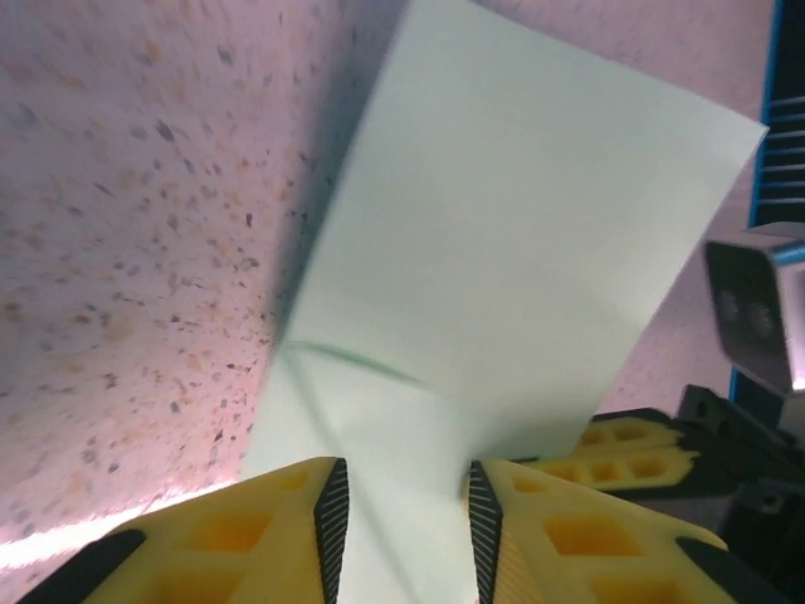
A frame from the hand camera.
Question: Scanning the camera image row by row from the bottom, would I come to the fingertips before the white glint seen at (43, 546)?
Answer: no

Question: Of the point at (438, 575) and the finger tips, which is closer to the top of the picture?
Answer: the finger tips

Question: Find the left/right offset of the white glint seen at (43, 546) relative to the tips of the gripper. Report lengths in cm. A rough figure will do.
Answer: 8 cm to the left

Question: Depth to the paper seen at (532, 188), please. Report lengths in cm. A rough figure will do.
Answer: 13 cm

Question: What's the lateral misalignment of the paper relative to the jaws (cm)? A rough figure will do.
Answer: 3 cm to the right

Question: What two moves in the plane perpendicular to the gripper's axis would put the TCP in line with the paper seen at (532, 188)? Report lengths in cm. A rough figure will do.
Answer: 3 cm to the right, 4 cm up

